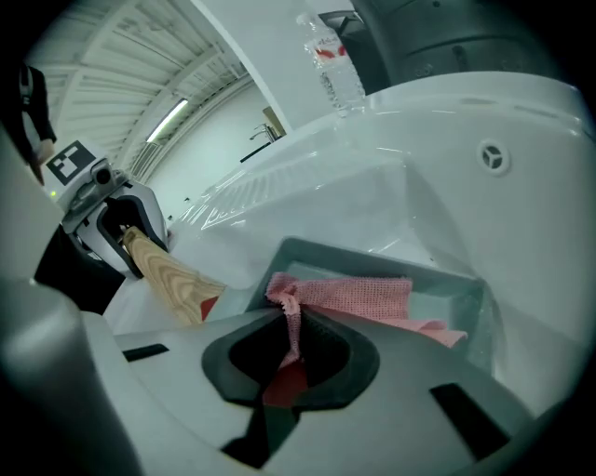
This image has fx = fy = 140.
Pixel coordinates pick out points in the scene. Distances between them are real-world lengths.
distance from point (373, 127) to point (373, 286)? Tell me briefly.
Looks like 206 mm.
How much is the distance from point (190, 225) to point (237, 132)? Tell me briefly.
Around 3577 mm.
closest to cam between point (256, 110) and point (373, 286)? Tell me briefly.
Should be point (373, 286).
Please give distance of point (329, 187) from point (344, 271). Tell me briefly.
About 92 mm apart.
